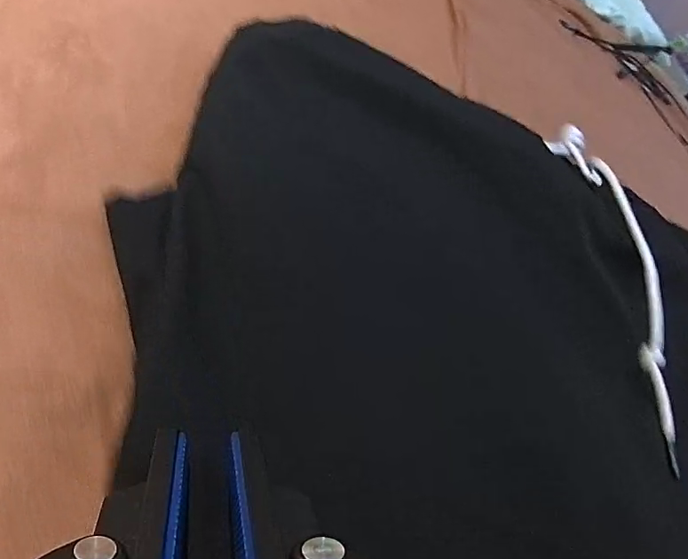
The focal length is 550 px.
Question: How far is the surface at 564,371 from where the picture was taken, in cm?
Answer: 21.0

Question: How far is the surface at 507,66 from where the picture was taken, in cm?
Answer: 46.6

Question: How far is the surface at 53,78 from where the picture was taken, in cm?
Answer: 21.5

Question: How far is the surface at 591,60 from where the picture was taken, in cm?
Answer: 65.8

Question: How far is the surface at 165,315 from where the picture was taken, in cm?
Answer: 16.5

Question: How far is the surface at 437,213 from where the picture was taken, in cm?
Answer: 22.5

